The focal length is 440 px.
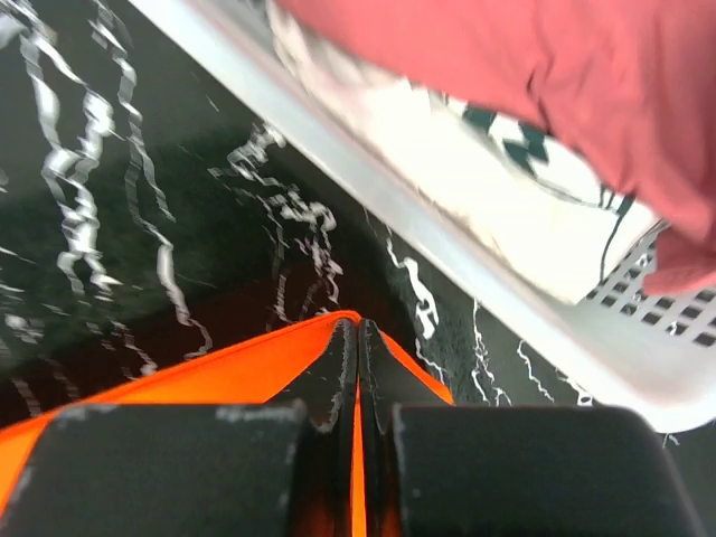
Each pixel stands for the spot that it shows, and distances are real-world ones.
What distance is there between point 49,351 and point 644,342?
32.7 centimetres

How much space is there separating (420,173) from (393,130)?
2.6 centimetres

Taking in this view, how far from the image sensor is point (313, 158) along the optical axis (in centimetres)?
15.7

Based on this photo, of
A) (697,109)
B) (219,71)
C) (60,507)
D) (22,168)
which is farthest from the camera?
(22,168)

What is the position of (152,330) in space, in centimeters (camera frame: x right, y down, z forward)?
(-12.7, 3.5, 26.3)

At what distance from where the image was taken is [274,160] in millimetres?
258

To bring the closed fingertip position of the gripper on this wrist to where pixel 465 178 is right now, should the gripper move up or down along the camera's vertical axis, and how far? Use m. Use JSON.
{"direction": "up", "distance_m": 0.067}

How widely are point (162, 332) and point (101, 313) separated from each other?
0.037 meters

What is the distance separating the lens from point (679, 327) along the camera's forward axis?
0.668ft

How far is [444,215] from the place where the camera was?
22.3cm

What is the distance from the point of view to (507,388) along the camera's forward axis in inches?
11.34

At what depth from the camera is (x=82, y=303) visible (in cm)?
25.7

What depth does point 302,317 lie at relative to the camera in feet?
0.887

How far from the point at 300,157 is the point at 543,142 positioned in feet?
0.438

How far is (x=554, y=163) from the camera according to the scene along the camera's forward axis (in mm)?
217

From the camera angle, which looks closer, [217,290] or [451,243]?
[451,243]

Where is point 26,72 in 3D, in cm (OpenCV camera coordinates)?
(-18.6, -11.1, 24.0)

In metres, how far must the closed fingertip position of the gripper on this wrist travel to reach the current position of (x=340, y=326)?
0.013

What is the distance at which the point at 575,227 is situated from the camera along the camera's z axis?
0.218 meters

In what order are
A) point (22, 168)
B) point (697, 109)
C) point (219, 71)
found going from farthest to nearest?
1. point (22, 168)
2. point (697, 109)
3. point (219, 71)

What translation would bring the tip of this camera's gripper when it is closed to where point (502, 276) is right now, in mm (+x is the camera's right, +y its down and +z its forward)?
(56, -18, 21)

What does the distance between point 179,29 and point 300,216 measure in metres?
0.128

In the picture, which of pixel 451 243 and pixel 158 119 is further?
pixel 158 119

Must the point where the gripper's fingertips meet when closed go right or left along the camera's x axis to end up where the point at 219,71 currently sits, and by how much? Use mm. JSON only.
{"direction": "left", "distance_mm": 47}

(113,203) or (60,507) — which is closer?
(60,507)

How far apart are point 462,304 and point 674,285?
0.369 feet

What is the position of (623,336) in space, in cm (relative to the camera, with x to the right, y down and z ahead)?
(13.0, 3.1, 21.5)
